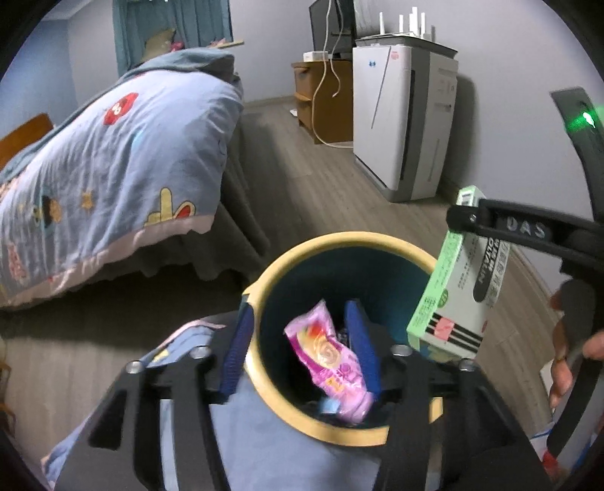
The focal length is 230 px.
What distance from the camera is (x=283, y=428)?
0.174 meters

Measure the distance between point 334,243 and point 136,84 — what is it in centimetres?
49.3

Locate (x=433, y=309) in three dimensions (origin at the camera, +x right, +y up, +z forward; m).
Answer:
(0.090, -0.042, 0.138)

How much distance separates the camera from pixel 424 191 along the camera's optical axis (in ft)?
2.593

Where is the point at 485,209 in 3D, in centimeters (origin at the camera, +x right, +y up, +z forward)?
(10.2, 2.2, 9.8)

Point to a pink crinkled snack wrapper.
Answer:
[332, 363]

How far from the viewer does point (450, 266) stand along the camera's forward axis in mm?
140

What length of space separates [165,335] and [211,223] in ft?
1.361

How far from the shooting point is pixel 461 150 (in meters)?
0.661

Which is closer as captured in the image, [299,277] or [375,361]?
[375,361]

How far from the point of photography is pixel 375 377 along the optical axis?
0.070 metres

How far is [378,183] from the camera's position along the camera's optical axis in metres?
0.861

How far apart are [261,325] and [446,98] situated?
0.822 m

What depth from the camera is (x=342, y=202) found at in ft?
2.708

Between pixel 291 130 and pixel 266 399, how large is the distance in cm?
162.7

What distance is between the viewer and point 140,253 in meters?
0.383

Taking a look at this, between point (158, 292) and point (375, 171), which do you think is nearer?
point (158, 292)

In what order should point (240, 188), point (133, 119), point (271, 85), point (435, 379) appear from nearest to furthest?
point (435, 379) → point (133, 119) → point (240, 188) → point (271, 85)
